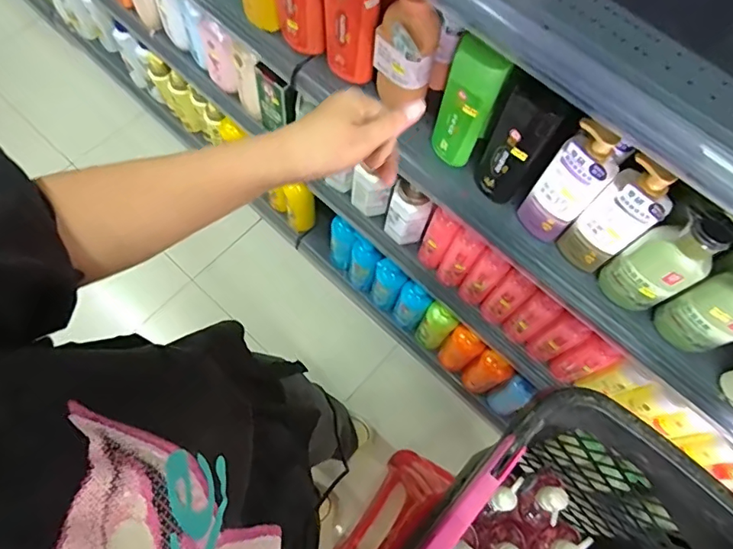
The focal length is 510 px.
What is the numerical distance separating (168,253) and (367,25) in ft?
3.388

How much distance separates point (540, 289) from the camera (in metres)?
0.899

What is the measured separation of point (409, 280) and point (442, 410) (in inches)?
16.39

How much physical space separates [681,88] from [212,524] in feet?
1.774

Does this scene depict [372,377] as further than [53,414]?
Yes

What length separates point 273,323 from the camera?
1.587m

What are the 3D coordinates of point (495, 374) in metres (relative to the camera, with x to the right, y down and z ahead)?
(0.306, 0.236, 1.197)

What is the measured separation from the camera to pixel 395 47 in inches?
28.66

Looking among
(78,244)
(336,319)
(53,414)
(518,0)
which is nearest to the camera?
(53,414)

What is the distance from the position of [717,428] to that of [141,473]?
885mm

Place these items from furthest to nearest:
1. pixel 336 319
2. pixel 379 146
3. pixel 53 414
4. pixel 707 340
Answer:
pixel 336 319 > pixel 707 340 > pixel 379 146 > pixel 53 414

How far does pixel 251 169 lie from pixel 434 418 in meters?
1.125

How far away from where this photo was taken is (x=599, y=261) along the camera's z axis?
72.9 centimetres

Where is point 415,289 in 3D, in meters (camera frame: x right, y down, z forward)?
(0.117, 0.035, 1.203)

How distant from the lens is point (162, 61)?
1367 millimetres

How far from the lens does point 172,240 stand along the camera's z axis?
432 mm

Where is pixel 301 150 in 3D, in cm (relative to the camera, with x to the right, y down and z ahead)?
(-5.5, -10.4, 42.3)

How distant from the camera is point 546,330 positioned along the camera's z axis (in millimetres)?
951

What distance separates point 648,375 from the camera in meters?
0.843

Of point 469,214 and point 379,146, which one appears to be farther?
point 469,214

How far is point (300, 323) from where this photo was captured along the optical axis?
5.194 ft

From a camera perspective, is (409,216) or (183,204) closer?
(183,204)

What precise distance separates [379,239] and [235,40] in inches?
20.14
